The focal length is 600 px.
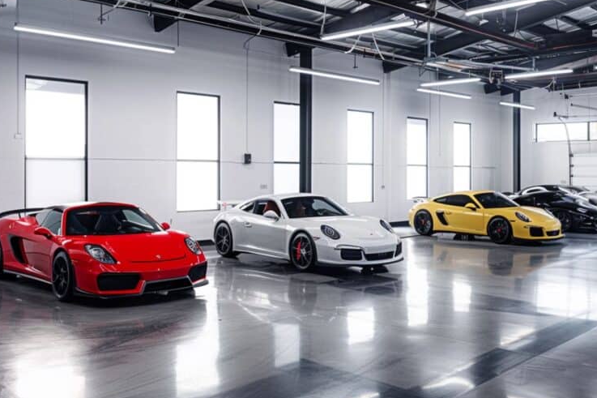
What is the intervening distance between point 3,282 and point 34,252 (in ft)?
3.77

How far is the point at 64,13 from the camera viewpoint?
1141cm

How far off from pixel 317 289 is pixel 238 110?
7.52 meters

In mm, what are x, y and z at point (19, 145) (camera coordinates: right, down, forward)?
(-5141, -987, 11029)

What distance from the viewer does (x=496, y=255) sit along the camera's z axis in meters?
11.1

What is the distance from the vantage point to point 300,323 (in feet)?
19.7

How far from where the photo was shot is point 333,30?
1399cm

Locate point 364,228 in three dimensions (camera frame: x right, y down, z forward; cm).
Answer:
(100, 44, 903)

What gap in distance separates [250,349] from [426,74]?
16658mm

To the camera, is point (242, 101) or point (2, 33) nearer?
point (2, 33)

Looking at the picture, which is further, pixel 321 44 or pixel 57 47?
pixel 321 44

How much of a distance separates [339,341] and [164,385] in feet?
5.64

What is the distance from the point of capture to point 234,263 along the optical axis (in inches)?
404

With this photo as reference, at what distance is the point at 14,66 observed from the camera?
1092 centimetres

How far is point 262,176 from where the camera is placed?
48.9 ft

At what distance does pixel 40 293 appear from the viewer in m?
7.55

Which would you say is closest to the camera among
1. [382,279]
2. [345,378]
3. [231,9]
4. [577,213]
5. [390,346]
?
[345,378]

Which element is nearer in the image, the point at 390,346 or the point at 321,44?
the point at 390,346

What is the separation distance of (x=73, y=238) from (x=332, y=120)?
10.8m

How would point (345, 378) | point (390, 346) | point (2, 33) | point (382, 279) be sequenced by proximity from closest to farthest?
point (345, 378) < point (390, 346) < point (382, 279) < point (2, 33)

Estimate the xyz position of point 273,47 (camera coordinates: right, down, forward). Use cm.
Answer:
(-64, -385, 1516)

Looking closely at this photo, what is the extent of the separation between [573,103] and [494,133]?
9.83 feet

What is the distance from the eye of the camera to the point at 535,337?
17.7 feet
